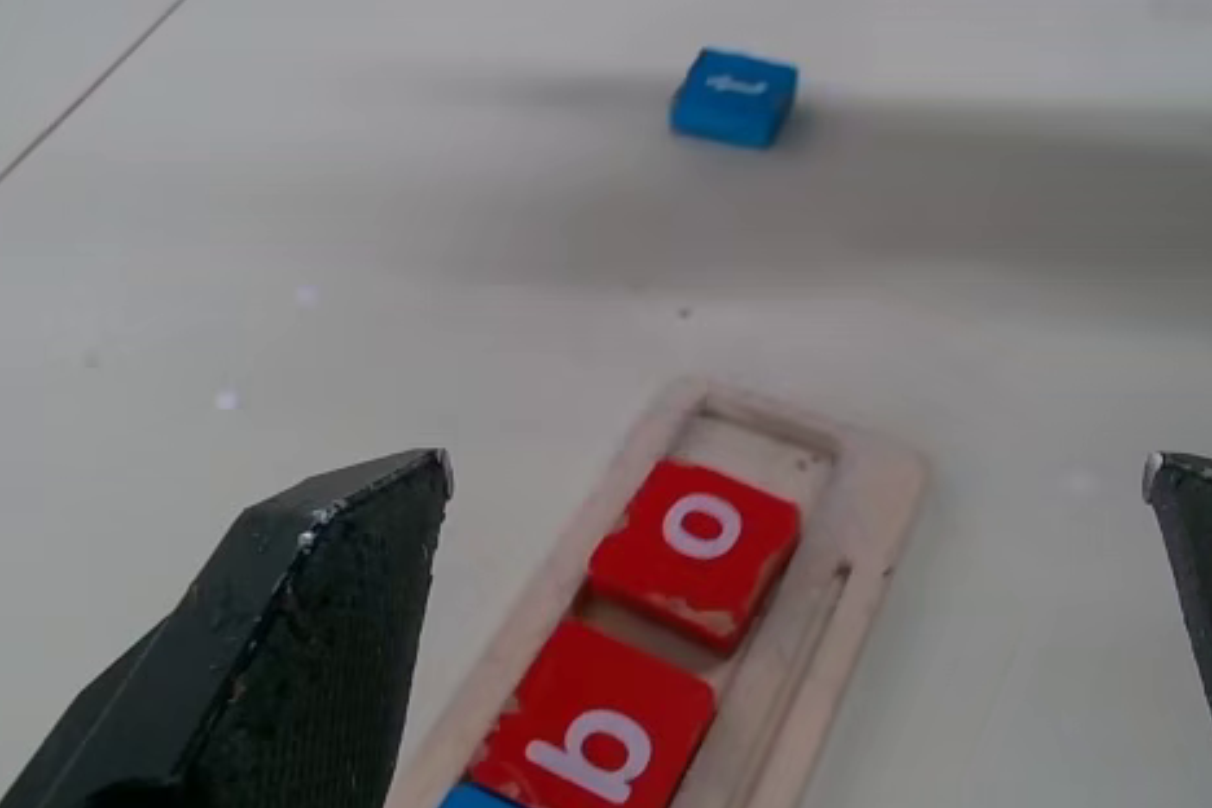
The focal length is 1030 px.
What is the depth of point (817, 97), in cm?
30.1
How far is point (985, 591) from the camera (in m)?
0.19
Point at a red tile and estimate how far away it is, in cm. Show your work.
Pixel: (594, 739)
Edges: (514, 695), (679, 777)
Apparent size = sqrt((679 - 514)^2 + (777 - 695)^2) = 184 px
Physical size: about 3.0 cm
Depth = focal length * physical size / apparent size = 1030 * 3.0 / 184 = 16.8 cm
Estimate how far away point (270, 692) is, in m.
0.07
